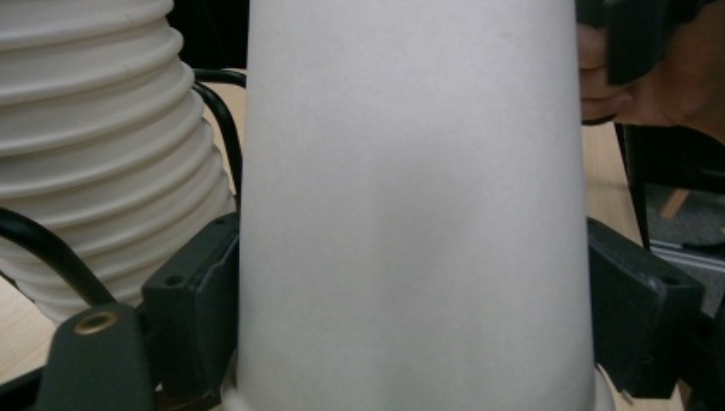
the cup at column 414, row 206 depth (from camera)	58 millimeters
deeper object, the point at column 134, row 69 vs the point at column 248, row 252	the point at column 134, row 69
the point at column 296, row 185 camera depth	63 millimeters
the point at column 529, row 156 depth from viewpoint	61 millimeters
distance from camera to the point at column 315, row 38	60 millimeters
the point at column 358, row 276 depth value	59 millimeters
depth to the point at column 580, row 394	66 millimeters
